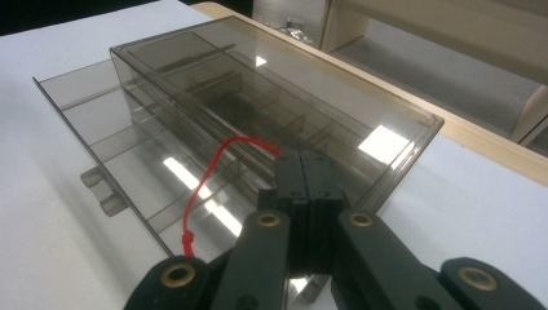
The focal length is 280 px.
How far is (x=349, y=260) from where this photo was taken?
6.3 centimetres

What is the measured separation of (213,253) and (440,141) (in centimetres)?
29.9

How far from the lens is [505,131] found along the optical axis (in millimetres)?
1507

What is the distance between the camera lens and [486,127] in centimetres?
151.3

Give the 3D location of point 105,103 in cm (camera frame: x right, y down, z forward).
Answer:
(-14.2, -4.3, 23.6)

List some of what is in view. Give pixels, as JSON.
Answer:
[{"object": "red cord", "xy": [207, 175]}]

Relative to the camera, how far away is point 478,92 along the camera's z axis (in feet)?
5.735

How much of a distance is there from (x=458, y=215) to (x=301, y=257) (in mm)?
261

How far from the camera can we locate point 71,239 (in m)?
0.224

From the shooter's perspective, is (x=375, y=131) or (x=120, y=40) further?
(x=120, y=40)

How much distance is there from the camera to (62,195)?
250 millimetres

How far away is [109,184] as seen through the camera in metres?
0.156

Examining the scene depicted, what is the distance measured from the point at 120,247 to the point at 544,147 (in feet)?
6.472

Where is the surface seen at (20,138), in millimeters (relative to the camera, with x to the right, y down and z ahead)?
(-263, -17, 290)

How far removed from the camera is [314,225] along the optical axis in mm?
79

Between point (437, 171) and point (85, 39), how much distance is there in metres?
0.528

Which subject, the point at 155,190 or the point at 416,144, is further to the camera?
the point at 155,190

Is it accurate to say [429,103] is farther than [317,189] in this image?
Yes
